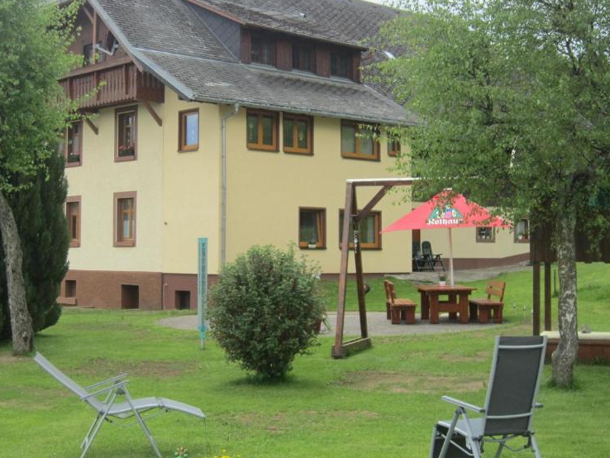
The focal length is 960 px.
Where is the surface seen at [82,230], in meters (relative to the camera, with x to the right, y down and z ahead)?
(-6.93, 0.04, 29.60)

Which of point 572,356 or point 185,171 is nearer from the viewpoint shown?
point 572,356

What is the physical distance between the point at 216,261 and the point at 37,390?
13.5 m

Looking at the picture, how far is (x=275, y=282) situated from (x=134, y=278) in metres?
16.4

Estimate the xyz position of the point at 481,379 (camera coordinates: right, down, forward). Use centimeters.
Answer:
(219, 187, 1208)

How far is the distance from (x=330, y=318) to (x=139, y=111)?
10146mm

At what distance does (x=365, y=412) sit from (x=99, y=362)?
5533mm

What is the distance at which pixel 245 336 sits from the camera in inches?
454

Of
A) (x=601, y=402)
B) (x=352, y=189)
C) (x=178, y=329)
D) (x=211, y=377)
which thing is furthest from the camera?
(x=178, y=329)

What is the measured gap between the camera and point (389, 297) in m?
19.3

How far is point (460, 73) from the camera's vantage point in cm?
1073

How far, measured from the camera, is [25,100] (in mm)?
14855

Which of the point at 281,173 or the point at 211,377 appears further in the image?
the point at 281,173

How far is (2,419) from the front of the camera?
32.1 feet

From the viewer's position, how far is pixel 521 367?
684 cm

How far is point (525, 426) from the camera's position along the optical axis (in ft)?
22.5

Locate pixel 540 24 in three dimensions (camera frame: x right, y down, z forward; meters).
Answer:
(2.55, -2.21, 10.46)

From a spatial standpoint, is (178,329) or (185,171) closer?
(178,329)

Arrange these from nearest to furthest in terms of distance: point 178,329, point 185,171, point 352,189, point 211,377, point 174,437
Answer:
point 174,437, point 211,377, point 352,189, point 178,329, point 185,171

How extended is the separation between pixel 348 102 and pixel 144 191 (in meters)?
6.54

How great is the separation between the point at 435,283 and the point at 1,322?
15.9 meters

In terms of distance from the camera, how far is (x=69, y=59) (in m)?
15.7

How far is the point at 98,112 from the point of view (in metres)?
28.7
